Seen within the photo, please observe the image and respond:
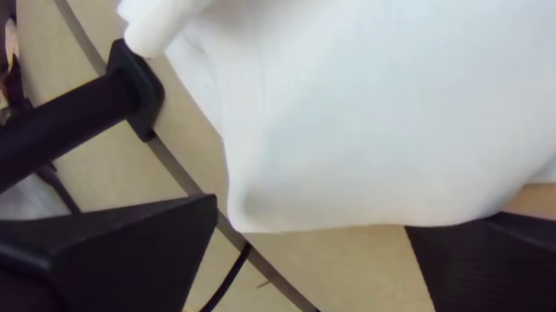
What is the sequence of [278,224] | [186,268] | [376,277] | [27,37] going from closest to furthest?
[186,268], [278,224], [376,277], [27,37]

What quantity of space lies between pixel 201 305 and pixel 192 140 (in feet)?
0.818

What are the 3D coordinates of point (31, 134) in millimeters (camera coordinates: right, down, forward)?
(-119, -6, 137)

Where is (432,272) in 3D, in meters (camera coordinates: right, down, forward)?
(0.045, 0.037, 0.094)

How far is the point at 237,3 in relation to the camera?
4.48 inches

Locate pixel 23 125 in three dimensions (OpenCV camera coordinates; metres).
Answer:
(-0.124, -0.010, 0.135)

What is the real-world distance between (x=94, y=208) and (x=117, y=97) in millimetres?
308

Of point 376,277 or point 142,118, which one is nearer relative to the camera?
point 376,277

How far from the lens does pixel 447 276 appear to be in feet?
0.278

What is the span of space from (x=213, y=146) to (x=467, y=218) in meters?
0.121

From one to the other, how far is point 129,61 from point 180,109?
0.040m

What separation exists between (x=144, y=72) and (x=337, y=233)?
0.405ft

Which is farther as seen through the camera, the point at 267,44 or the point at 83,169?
the point at 83,169

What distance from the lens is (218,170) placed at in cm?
17.6

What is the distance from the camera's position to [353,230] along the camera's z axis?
14.1 centimetres

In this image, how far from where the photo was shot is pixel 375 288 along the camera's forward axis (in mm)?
154

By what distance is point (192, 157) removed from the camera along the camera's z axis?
7.25 inches

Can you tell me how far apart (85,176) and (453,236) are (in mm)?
393

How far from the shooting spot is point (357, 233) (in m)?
0.141

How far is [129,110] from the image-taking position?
18.2 centimetres

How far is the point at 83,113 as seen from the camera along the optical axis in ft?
0.518

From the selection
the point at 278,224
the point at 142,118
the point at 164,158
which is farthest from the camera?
the point at 164,158

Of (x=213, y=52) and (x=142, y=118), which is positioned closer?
(x=213, y=52)
